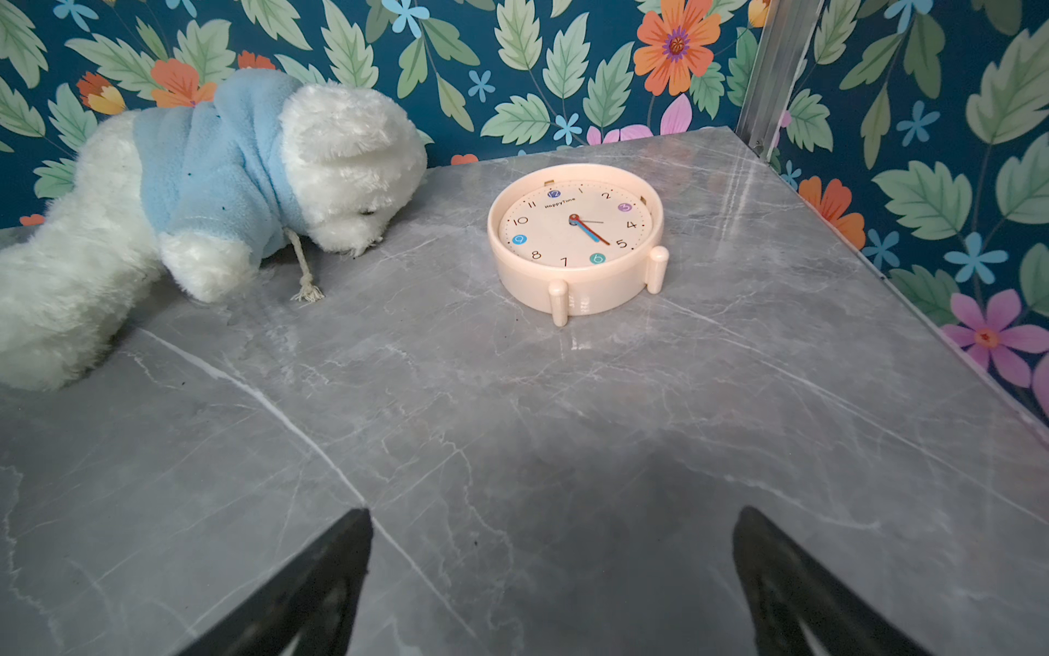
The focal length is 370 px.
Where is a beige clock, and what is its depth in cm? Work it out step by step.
Location: (576, 238)
Endpoints: (497, 266), (662, 209)
Apparent size = √((662 - 497)² + (266 - 209)²) = 175 px
True size ≈ 11.6 cm
Distance = focal length · true size / apparent size = 370 · 11.6 / 175 = 24.5 cm
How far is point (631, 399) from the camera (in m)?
0.204
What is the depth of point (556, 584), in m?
0.152
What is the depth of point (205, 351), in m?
0.256
